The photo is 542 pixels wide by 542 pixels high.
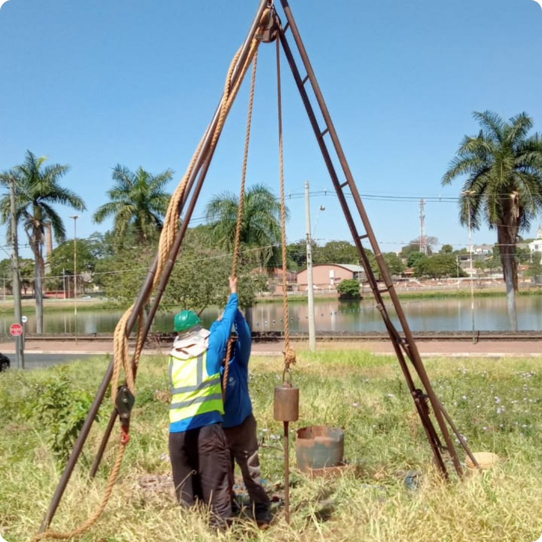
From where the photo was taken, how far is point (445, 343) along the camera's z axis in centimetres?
2336

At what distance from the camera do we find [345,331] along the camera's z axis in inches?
1041

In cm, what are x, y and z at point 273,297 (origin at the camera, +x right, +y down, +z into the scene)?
(27, 261, 5438)

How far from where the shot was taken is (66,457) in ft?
15.8

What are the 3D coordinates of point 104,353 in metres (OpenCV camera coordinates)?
(-7.04, 3.48, 23.56)

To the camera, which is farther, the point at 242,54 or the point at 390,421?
the point at 390,421

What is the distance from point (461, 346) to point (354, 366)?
384 inches

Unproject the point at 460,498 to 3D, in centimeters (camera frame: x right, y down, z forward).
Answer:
(133, 159, 391)

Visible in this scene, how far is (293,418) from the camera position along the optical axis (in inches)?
162

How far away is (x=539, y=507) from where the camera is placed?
3785 mm

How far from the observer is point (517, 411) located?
7434 mm

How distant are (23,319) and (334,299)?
3982cm

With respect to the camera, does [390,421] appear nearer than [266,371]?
Yes

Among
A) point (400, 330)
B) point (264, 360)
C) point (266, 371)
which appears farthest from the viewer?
point (400, 330)

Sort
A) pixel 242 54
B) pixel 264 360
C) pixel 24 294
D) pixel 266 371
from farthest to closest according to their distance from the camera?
pixel 24 294 → pixel 264 360 → pixel 266 371 → pixel 242 54

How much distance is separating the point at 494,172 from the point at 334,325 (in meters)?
15.1

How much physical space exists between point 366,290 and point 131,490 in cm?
5530

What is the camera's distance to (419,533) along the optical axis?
3508mm

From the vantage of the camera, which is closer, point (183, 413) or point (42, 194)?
point (183, 413)

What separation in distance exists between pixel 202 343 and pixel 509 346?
66.3 ft

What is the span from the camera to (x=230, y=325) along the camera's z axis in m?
4.00

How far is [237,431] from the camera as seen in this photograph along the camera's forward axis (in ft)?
14.2

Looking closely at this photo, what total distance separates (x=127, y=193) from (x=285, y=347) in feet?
91.7
